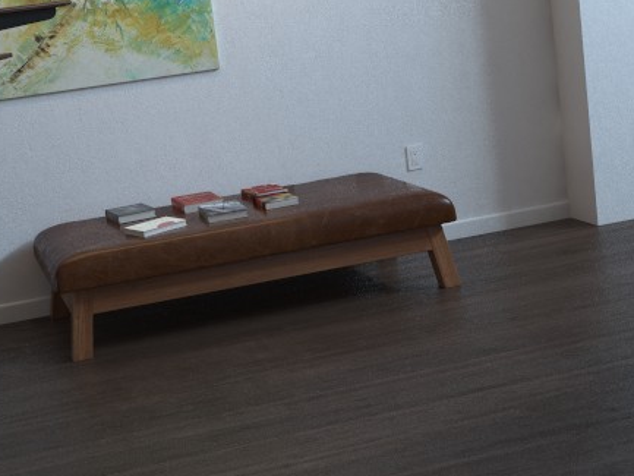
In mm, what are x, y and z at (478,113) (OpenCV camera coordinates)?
(842, -653, 6800)

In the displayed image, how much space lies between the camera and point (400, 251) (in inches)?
230

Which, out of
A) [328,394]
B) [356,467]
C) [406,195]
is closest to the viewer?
[356,467]

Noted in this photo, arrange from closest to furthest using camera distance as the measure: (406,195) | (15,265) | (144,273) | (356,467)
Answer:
(356,467)
(144,273)
(406,195)
(15,265)

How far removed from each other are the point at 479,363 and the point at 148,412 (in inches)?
47.9

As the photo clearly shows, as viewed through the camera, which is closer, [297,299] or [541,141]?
[297,299]

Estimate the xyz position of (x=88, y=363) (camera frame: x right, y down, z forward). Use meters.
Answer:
(-0.95, 0.52, 5.38)

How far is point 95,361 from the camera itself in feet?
17.7

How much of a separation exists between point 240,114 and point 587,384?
102 inches

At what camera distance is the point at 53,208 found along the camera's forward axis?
20.3ft

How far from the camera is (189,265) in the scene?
5499 millimetres

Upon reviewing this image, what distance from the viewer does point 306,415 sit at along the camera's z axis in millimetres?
4471

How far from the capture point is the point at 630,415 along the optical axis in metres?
4.13

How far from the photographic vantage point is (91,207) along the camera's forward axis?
6.25 meters

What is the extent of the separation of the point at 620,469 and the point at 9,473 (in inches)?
76.1

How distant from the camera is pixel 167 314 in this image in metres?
6.02

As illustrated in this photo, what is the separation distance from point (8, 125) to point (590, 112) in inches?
115

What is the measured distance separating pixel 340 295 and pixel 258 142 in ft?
3.13

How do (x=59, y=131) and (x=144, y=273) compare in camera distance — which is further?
(x=59, y=131)

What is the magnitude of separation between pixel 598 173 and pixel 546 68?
0.63 metres

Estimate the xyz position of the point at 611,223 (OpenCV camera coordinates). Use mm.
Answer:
(1529, -79, 6799)

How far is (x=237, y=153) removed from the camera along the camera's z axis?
6.44m

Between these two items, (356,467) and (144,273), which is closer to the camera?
(356,467)
